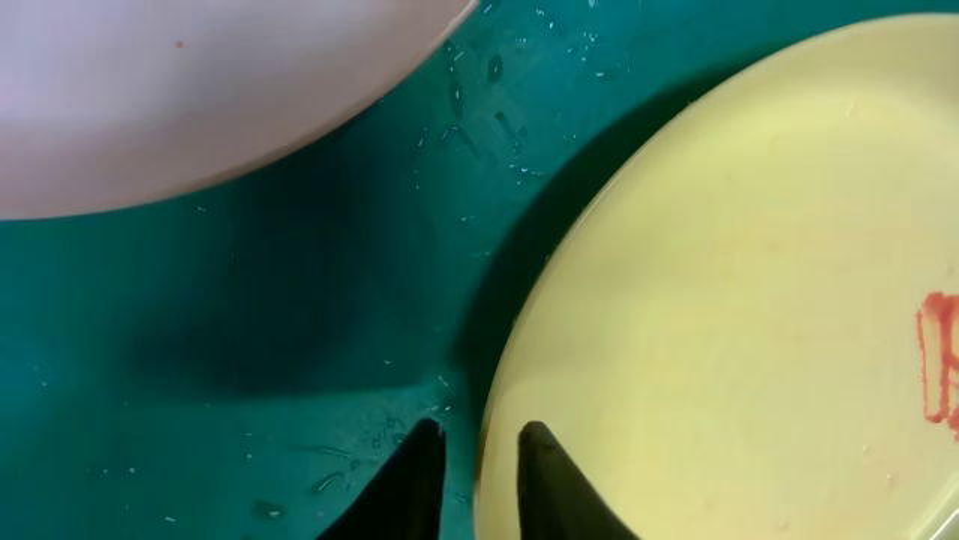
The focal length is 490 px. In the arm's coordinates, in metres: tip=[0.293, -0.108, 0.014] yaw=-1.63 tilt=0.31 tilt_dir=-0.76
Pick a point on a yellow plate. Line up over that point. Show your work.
Yellow plate: pixel (749, 300)
Spot straight below the gripper: (461, 399)
Error right in the image ≈ 0.073 m
Error up in the image ≈ 0.020 m
Image right, in the arm's axes = (cos(yaw), sin(yaw)) = (cos(-1.63), sin(-1.63)) = (-0.059, -0.998)
Image up, in the arm's axes = (-sin(yaw), cos(yaw)) = (0.998, -0.059)
Move = error right × image right + error up × image up = 0.073 × (-0.059, -0.998) + 0.020 × (0.998, -0.059) = (0.016, -0.074) m
New position = tip + move = (0.293, -0.108) + (0.016, -0.074) = (0.309, -0.182) m
Length of the move = √(0.016² + (-0.074)²) = 0.076 m
Lined up before moving (within 0.02 m)? 0.076 ≥ 0.02, so no
